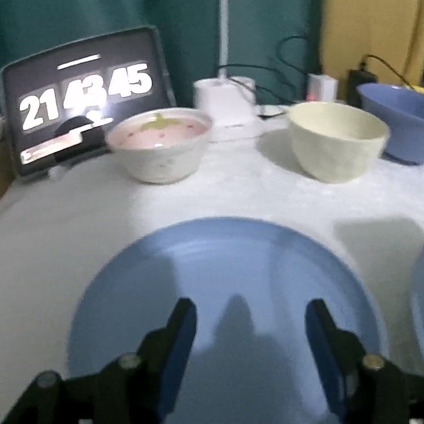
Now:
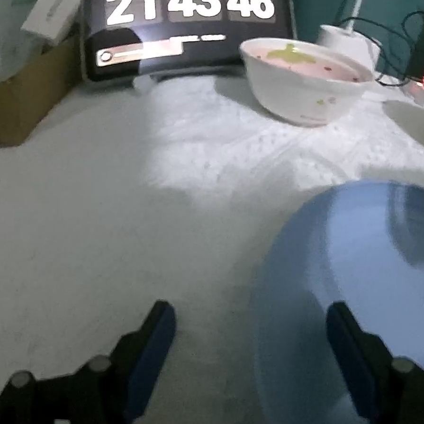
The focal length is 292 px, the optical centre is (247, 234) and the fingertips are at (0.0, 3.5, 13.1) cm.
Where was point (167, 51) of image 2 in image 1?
[70, 143]
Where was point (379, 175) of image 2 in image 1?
[217, 211]
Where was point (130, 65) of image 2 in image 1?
[45, 159]
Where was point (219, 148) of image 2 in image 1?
[97, 217]
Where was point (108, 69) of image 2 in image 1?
[31, 165]
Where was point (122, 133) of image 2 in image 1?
[41, 217]
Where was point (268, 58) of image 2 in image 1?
[139, 133]
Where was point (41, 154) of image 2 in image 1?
out of view
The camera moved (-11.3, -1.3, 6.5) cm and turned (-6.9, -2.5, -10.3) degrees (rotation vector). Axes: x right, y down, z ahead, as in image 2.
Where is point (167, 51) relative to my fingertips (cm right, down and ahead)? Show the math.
Same point in image 1: (70, 143)
Lens distortion: too large to triangulate
Estimated depth: about 25.3 cm
Right of the camera: about -8.4 cm
Down from the camera: about -19.1 cm
Offset = (right, down, depth) - fingertips = (-8.4, -19.1, 25.3) - (0.0, 3.5, 13.1) = (-8.4, -22.6, 12.2) cm
Between the fingers? no
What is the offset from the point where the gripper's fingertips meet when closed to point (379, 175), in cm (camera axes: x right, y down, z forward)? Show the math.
Same point in image 1: (217, 211)
Lens distortion: too large to triangulate
Estimated depth: about 21.1 cm
Right of the camera: about 10.5 cm
Down from the camera: about -4.7 cm
Offset = (right, down, depth) - fingertips = (10.5, -4.7, 21.1) - (0.0, 3.5, 13.1) = (10.5, -8.2, 8.0) cm
Between the fingers? no
